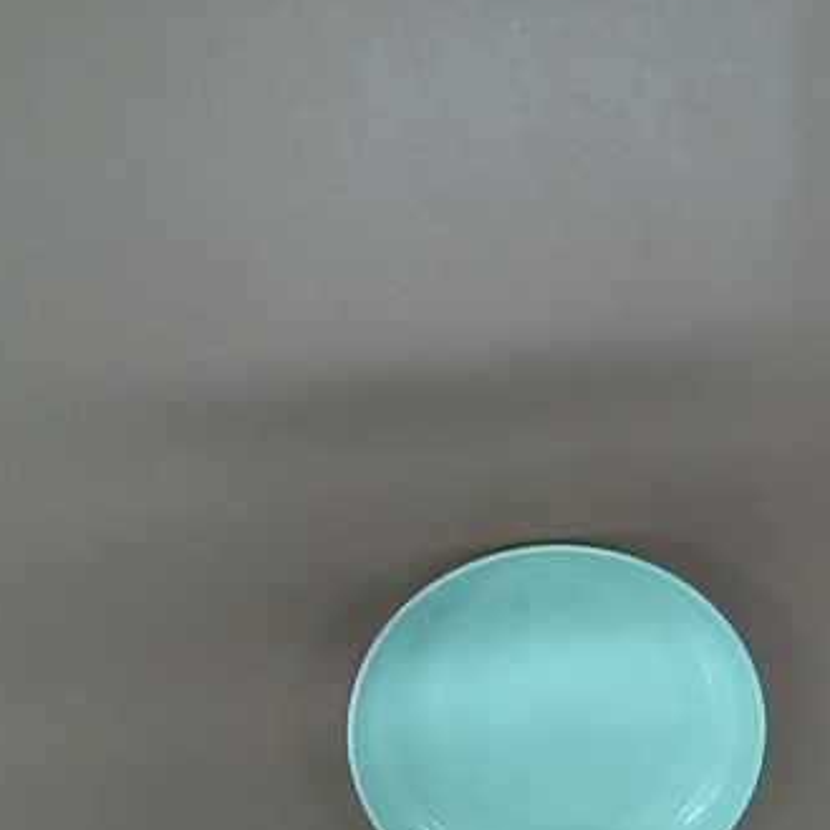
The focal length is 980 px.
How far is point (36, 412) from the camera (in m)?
0.440
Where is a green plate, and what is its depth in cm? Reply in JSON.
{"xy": [556, 725], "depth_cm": 48.3}
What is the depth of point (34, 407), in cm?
43.9
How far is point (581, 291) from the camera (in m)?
0.428
